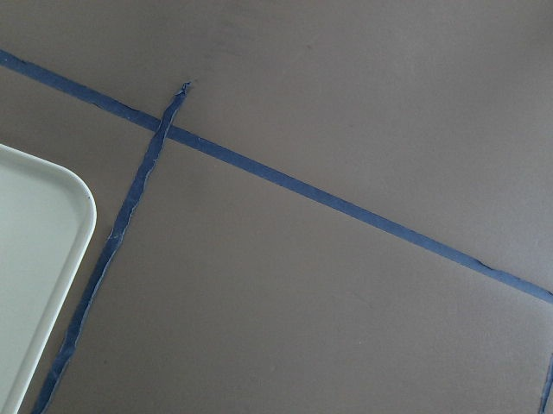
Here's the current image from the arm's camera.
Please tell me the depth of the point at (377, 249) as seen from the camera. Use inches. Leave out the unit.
13.1
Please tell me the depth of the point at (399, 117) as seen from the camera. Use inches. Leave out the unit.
13.6
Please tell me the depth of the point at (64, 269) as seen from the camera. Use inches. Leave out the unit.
10.3
